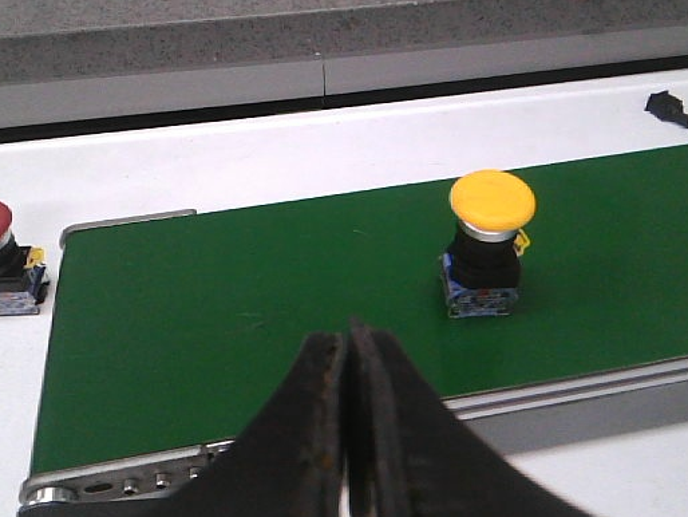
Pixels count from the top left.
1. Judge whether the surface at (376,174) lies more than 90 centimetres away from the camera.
No
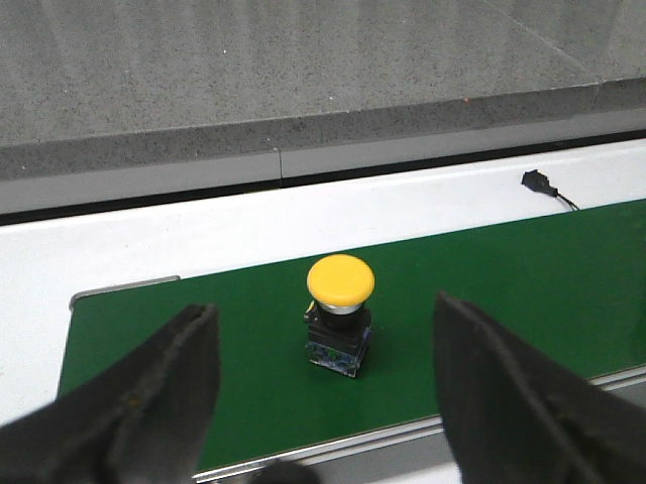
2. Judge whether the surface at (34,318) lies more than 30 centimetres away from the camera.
Yes
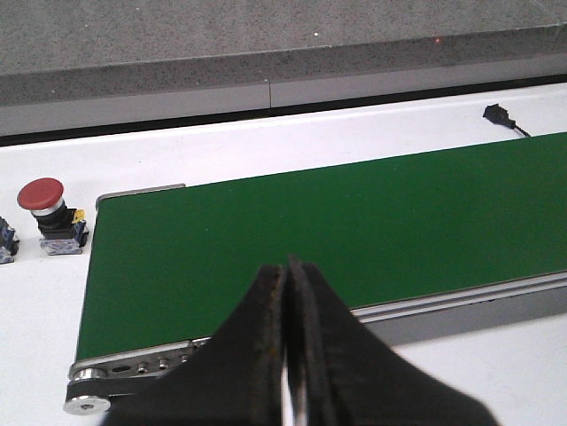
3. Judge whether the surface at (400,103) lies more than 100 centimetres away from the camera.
No
